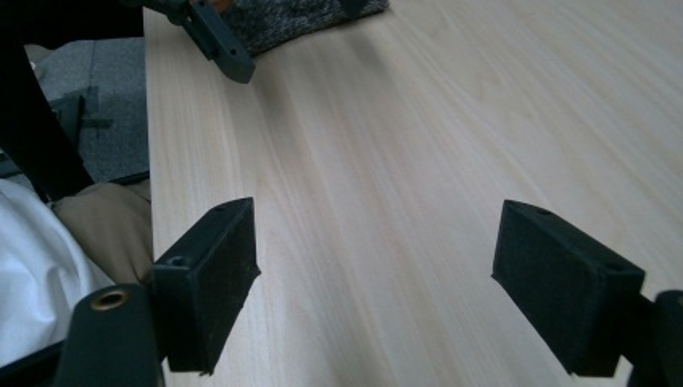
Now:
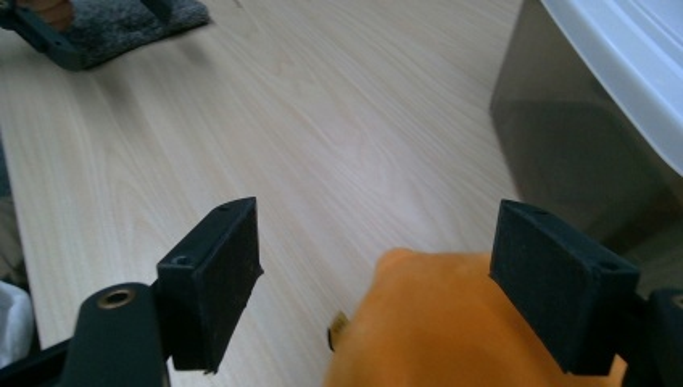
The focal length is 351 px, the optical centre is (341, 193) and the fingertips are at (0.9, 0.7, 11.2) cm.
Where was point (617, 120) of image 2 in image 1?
out of view
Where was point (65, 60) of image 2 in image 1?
[235, 74]
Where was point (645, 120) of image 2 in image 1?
out of view
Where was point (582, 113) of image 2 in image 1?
out of view
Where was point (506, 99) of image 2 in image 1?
out of view
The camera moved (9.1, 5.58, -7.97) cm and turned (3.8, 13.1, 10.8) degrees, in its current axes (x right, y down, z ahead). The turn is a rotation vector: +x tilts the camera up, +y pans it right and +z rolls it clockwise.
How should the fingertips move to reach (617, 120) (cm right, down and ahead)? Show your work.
In image 1: out of view, so can't triangulate
Depth: about 17.2 cm
Right of the camera: about 13.7 cm
Down from the camera: about -3.6 cm
Offset = (right, down, depth) - fingertips = (13.7, -3.6, 17.2) - (0.9, 0.7, 11.2) = (12.8, -4.3, 6.0) cm
Between the fingers? no
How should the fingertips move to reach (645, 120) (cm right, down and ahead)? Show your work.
In image 1: out of view, so can't triangulate
Depth: about 14.6 cm
Right of the camera = (x - centre x) * depth / focal length = (645 - 341) * 14.6 / 351 = 12.6 cm
Down from the camera = (y - centre y) * depth / focal length = (120 - 193) * 14.6 / 351 = -3.0 cm
Offset = (right, down, depth) - fingertips = (12.6, -3.0, 14.6) - (0.9, 0.7, 11.2) = (11.7, -3.7, 3.4) cm
Between the fingers? no
